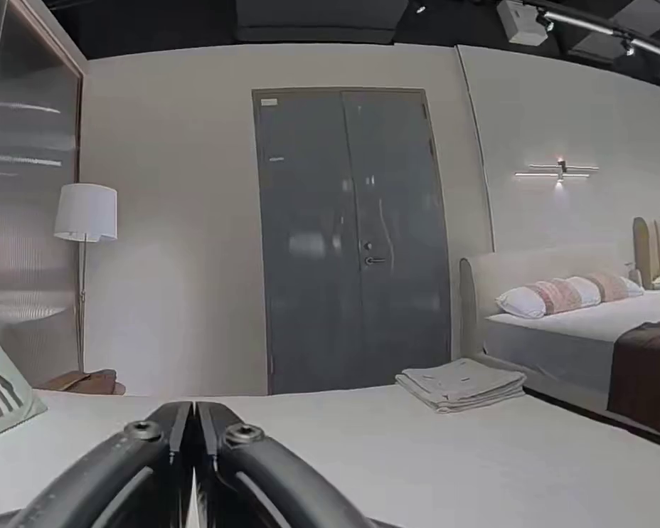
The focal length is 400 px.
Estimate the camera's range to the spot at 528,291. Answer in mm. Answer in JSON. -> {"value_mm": 2793}
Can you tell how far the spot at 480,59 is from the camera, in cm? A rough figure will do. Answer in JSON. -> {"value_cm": 334}
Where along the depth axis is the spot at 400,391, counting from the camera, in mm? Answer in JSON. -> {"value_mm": 1284}
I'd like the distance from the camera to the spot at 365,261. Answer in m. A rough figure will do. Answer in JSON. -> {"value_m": 3.02}
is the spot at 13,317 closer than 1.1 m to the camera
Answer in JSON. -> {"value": false}
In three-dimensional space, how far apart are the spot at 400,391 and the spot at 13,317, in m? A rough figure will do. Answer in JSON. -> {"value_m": 1.87}
